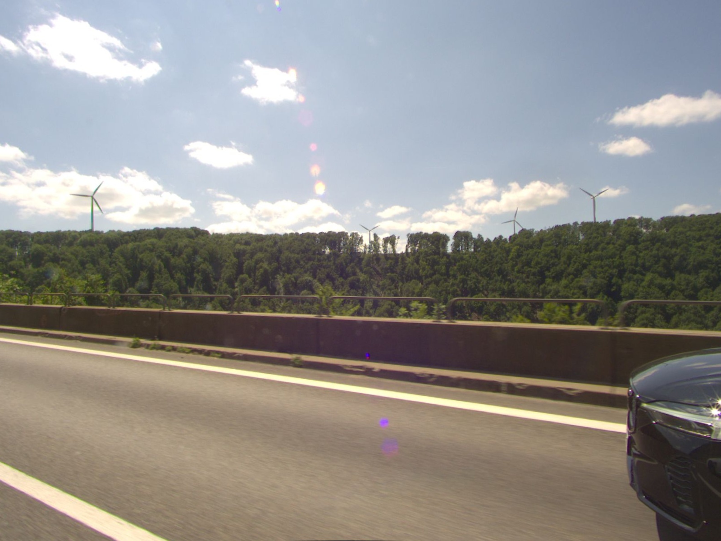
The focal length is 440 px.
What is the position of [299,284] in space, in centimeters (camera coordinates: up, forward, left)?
(-75, 2477, 340)

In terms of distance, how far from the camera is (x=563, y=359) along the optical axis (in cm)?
647

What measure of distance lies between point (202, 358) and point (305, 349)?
7.16 feet

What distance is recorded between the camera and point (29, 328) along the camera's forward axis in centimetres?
1365

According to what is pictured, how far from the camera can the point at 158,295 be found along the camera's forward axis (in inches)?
454

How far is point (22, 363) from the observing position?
8.40 m

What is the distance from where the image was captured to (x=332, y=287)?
1662cm

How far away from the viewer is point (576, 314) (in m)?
14.5

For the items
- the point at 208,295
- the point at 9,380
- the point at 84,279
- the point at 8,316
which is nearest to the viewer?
the point at 9,380

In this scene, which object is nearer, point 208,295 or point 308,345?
point 308,345

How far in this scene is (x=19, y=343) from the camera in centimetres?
1127

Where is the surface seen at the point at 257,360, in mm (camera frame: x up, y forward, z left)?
(-1694, 8545, 2000)

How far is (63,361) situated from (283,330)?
443cm

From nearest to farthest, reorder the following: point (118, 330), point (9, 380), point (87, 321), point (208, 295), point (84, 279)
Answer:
point (9, 380)
point (208, 295)
point (118, 330)
point (87, 321)
point (84, 279)

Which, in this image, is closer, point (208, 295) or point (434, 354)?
point (434, 354)

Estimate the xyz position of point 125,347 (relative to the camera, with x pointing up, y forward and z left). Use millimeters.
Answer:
(-1786, 10382, 5639)

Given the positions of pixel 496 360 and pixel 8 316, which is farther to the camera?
pixel 8 316

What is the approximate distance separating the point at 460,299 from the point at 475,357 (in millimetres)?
950

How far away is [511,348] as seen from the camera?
683cm

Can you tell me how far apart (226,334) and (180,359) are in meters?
1.30

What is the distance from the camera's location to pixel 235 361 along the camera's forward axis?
28.3 ft

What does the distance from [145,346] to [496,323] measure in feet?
26.5

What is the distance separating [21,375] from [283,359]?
14.4ft
